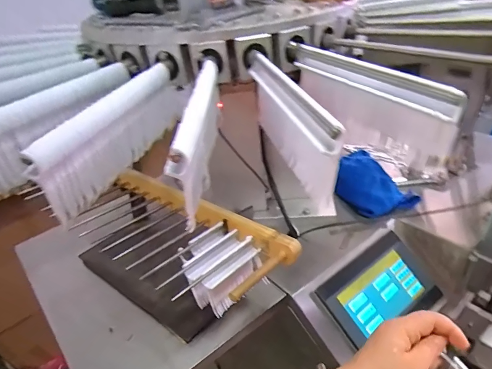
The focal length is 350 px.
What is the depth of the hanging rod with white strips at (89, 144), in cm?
35.2
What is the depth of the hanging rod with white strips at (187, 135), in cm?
33.2
